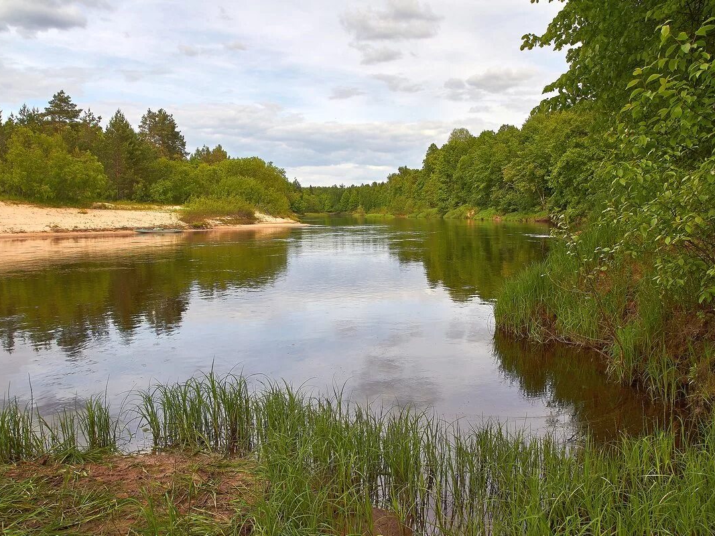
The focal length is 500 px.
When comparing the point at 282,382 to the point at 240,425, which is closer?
the point at 240,425

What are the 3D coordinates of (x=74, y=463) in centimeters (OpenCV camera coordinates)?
(-292, 202, 516)

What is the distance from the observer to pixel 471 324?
41.7ft

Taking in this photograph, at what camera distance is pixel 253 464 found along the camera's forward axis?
5.19 meters

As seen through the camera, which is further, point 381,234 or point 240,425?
point 381,234

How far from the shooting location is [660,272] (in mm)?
6383

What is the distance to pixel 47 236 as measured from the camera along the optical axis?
141 feet

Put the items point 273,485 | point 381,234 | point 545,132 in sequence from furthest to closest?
point 545,132, point 381,234, point 273,485

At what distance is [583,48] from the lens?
871 cm

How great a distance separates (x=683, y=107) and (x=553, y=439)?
4.02 meters

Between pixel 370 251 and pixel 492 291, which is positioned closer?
pixel 492 291

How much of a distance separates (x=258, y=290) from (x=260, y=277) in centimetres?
340

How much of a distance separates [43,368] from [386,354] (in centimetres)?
656

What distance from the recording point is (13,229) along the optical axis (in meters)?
42.9

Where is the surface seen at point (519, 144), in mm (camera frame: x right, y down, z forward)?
(24517, -18684, 75097)

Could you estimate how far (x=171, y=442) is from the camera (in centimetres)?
600

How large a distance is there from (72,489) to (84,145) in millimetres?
83789

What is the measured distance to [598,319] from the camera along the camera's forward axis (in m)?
9.58

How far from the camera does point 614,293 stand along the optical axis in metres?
9.53

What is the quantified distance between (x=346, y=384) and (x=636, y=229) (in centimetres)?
499

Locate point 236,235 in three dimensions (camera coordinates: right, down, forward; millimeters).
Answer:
(-12585, -3375, 51864)

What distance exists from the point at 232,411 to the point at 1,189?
203ft

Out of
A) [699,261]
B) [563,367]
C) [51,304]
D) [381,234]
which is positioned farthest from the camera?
[381,234]
